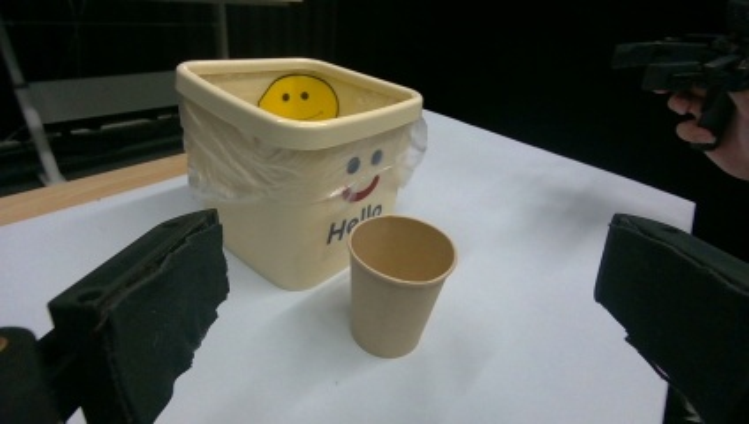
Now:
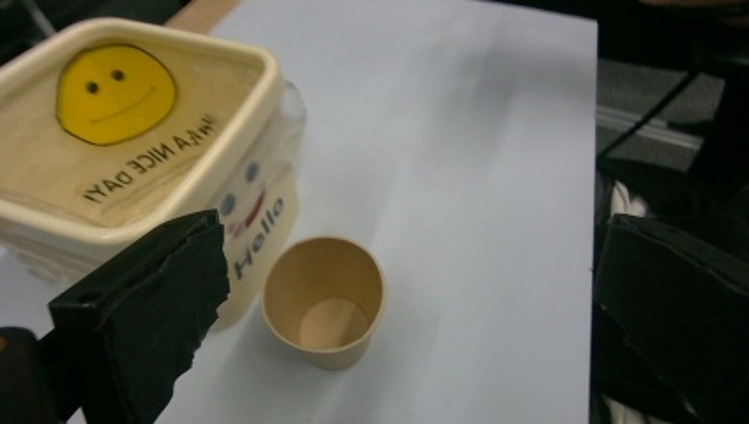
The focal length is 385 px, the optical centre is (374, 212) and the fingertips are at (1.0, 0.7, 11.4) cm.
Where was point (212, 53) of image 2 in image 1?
[377, 90]
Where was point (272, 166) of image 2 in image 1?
[393, 163]
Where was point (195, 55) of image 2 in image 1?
[363, 91]
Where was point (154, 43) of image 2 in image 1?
[339, 79]
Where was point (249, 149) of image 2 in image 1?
[381, 136]
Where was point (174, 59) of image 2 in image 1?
[346, 93]
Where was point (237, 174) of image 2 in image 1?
[367, 147]
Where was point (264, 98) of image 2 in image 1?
[404, 109]
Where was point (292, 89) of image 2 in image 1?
[423, 124]
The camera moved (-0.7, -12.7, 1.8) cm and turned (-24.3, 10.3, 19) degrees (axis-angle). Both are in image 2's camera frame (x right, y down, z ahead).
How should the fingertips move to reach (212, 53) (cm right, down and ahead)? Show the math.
Same point in image 1: (377, 90)
Lens distortion: small
Without the rotation = (377, 90) rotated by (24.3, -10.3, -19) degrees = (212, -116)
Shift in y = -116 − 53 = -169 px
Pixels from centre = -116 − 212 = -328 px
Depth = (focal length × move down − pixels from centre × move ahead) / shift = (385 × (-12.7) − (-328) × 1.8) / (-169) = (-4889.5 − (-590.4)) / (-169) = -4299.1 / (-169) = 25.4 cm
Right of the camera ≈ -10.8 cm
Down from the camera ≈ -10.6 cm
From the fingertips = (right, down, depth) − fingertips = (-10.8, -10.6, 25.4) − (1.0, 0.7, 11.4) = (-11.8, -11.3, 14.0) cm
Between the fingers? no
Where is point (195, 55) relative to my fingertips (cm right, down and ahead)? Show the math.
Same point in image 1: (363, 91)
Lens distortion: small
Without the rotation = (363, 91) rotated by (24.3, -10.3, -19) degrees = (195, -109)
Shift in y = -109 − 55 = -164 px
Pixels from centre = -109 − 212 = -321 px
Depth = (focal length × move down − pixels from centre × move ahead) / shift = (385 × (-12.7) − (-321) × 1.8) / (-164) = (-4889.5 − (-577.8)) / (-164) = -4311.7 / (-164) = 26.3 cm
Right of the camera ≈ -12.4 cm
Down from the camera ≈ -10.8 cm
From the fingertips = (right, down, depth) − fingertips = (-12.4, -10.8, 26.3) − (1.0, 0.7, 11.4) = (-13.4, -11.5, 14.9) cm
Between the fingers? no
